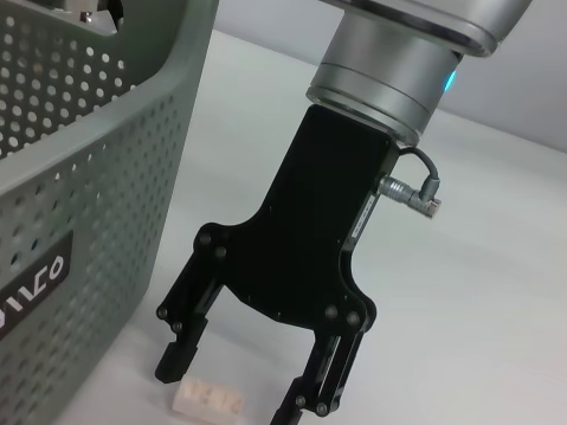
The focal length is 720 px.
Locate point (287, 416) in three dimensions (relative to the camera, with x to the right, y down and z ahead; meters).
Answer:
(0.001, 0.088, 0.316)

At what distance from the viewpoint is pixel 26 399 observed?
26.6 cm

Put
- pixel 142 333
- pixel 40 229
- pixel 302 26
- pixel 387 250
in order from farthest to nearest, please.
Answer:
pixel 302 26
pixel 387 250
pixel 142 333
pixel 40 229

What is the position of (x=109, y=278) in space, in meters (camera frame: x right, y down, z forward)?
(-0.075, 0.028, 0.309)

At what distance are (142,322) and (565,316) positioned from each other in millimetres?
300

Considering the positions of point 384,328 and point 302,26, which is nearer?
point 384,328

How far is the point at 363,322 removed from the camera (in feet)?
0.954

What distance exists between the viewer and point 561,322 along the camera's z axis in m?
0.506

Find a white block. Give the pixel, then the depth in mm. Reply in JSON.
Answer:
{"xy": [205, 403], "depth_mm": 351}

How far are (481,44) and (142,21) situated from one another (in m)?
0.191

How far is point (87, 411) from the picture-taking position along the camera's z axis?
1.080ft

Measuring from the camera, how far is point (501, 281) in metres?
0.532

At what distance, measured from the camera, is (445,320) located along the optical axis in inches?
18.53

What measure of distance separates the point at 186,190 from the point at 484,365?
236 mm

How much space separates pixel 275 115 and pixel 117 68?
1.040 feet

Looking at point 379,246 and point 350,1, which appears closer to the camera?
point 350,1

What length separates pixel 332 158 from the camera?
293 mm

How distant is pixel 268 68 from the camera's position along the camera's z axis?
80.7 cm
